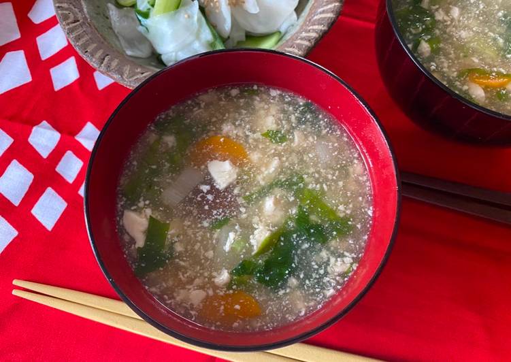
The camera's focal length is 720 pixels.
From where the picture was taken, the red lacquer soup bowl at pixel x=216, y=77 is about 0.30 m away.
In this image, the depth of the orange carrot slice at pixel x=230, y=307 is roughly 0.28 m.
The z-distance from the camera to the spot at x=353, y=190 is 0.30 m.
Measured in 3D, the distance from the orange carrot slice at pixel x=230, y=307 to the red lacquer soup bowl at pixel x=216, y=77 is 0.10 m.
